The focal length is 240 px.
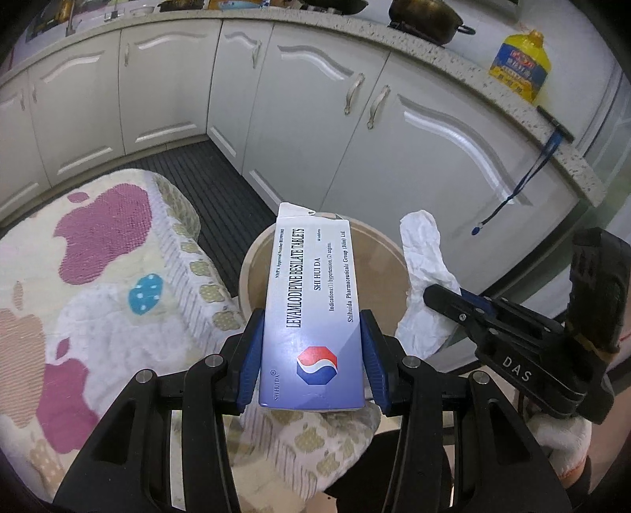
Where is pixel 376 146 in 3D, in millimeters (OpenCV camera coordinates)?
(136, -239, 469)

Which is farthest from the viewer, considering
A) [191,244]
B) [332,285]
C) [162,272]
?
[191,244]

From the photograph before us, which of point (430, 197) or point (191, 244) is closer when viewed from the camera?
point (191, 244)

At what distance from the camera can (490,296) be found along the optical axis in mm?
440

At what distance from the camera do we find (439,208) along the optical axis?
41.7cm

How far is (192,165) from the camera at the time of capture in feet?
3.26

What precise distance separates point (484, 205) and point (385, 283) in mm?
232

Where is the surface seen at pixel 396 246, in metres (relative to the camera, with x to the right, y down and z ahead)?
(0.133, -0.020, 0.371)

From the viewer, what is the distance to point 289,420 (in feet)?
0.45

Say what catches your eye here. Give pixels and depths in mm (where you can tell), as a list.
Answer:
- beige bin (256, 261): 295 mm
- tissue (426, 268): 171 mm
- lilac tablet box (312, 304): 113 mm
- yellow oil bottle (519, 65)

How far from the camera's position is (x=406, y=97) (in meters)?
0.37

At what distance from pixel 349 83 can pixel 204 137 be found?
1.00 m

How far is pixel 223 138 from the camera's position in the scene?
3.253 ft

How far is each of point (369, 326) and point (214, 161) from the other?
46.65 inches

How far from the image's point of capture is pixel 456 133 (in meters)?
0.33

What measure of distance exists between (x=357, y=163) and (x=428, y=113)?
0.21 m

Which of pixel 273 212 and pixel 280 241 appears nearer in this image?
pixel 280 241

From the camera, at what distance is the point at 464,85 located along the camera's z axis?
0.869ft
